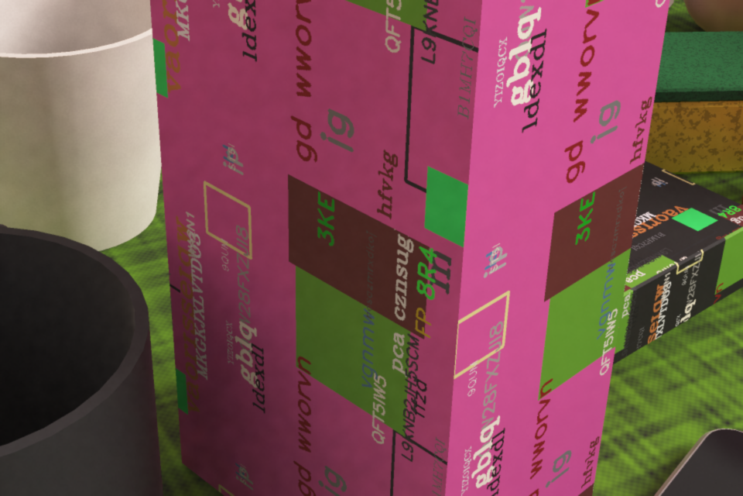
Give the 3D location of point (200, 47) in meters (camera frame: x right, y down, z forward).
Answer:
(-0.038, -0.045, 0.283)

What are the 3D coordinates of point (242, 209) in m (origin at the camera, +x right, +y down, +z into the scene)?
(-0.030, -0.009, 0.294)

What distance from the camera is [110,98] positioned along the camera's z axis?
0.423 metres

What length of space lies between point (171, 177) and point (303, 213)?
0.049 metres

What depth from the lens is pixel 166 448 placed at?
0.369 metres

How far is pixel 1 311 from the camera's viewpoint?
0.319 meters

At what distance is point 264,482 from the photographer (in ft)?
1.093

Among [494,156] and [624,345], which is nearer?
[494,156]

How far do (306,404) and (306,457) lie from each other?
0.017 m

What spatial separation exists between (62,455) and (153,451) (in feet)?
0.129

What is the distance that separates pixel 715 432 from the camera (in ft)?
1.212

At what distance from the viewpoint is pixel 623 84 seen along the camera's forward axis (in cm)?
26.5

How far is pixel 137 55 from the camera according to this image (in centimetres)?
42.1

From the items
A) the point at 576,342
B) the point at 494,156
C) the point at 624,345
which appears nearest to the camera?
the point at 494,156

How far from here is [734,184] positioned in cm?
51.8

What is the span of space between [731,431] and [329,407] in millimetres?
137

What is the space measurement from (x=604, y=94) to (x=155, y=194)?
0.824 ft

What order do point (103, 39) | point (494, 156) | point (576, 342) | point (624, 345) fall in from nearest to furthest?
point (494, 156)
point (576, 342)
point (624, 345)
point (103, 39)

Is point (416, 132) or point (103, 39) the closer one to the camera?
point (416, 132)

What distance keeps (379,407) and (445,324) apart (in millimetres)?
36

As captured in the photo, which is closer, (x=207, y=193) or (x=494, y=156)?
(x=494, y=156)

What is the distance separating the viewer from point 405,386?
274 mm

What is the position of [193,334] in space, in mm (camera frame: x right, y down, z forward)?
(-47, 23, 331)
